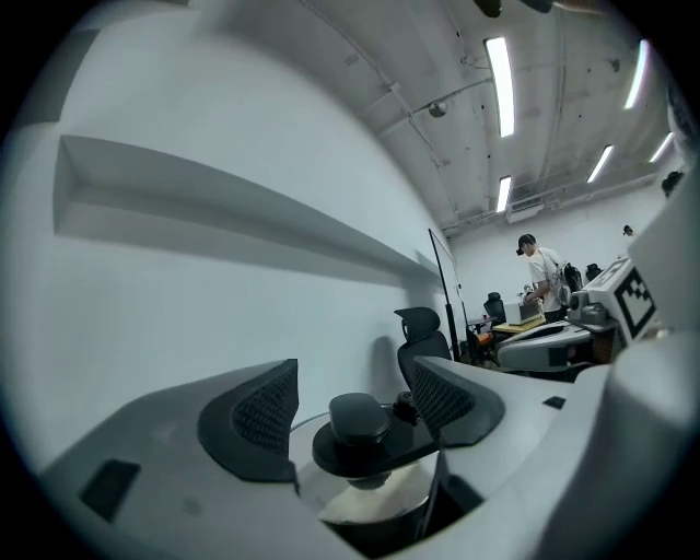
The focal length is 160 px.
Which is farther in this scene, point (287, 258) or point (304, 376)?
point (287, 258)

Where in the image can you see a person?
(539,268)

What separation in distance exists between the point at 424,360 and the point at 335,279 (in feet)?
2.081

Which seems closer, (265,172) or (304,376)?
(265,172)

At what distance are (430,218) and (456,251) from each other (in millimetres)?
2212

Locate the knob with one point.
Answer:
(359, 419)

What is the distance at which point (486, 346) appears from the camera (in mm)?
1994

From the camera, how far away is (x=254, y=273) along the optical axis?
1.452 ft

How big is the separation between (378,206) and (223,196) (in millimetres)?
742

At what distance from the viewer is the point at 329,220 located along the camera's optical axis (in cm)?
53.9

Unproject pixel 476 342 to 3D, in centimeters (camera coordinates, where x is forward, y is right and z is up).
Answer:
(203.3, 184.9, -95.0)

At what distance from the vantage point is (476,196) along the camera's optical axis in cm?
283.3

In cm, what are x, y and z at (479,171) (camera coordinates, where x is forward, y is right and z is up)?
(220.5, 228.0, 193.0)

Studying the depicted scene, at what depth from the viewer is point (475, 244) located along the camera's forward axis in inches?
151.11

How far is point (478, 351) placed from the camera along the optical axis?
207.0 centimetres

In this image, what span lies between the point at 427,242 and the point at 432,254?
16.1cm

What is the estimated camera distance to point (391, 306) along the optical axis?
996 mm

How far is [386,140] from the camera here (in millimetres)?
1618

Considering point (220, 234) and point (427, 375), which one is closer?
point (427, 375)
